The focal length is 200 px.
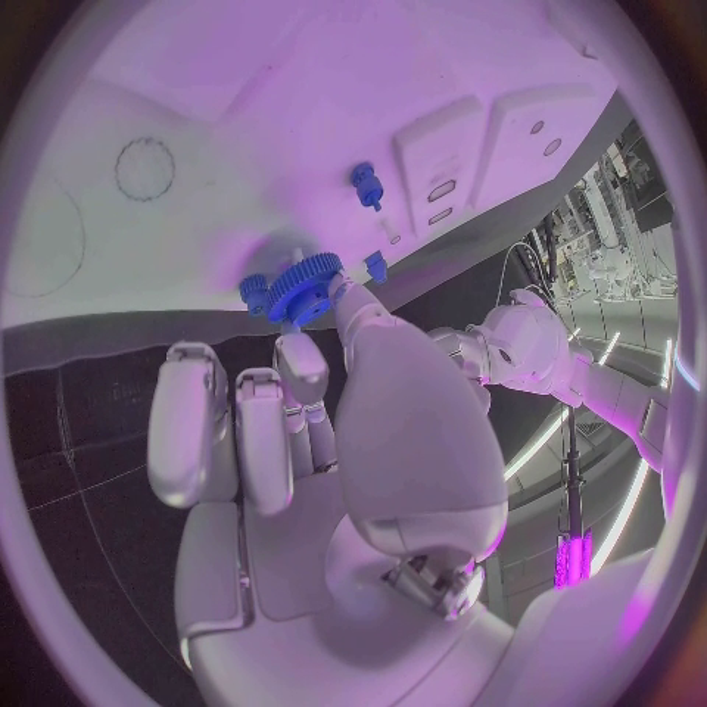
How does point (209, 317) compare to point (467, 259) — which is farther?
point (467, 259)

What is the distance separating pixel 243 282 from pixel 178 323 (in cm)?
7.0

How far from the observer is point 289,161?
71mm

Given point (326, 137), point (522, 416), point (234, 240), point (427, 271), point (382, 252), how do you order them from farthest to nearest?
point (522, 416) > point (427, 271) > point (382, 252) > point (234, 240) > point (326, 137)

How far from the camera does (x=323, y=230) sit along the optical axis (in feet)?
0.428

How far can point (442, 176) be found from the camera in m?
0.105

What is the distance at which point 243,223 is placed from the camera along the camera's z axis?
90 millimetres

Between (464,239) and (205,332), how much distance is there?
37.1cm

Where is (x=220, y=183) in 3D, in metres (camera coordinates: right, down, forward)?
(-0.054, -0.058, 0.063)

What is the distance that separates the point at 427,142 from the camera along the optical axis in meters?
0.078

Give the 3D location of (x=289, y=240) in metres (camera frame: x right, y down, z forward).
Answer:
(-0.039, -0.061, 0.124)

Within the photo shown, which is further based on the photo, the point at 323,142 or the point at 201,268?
the point at 201,268

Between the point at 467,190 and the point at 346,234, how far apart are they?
0.110 metres

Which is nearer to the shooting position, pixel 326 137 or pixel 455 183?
pixel 326 137

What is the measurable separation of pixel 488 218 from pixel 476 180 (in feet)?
0.444

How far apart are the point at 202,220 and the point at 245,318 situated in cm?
13.5

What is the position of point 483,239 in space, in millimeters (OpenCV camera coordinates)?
(257, -171, 299)

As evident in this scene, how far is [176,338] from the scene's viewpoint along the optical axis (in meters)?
0.152

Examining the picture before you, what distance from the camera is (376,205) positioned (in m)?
0.096

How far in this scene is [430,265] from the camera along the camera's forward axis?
33.9cm

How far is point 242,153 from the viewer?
5.7cm

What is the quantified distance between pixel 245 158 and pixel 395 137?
0.073 metres

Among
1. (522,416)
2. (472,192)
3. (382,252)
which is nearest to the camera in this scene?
(472,192)
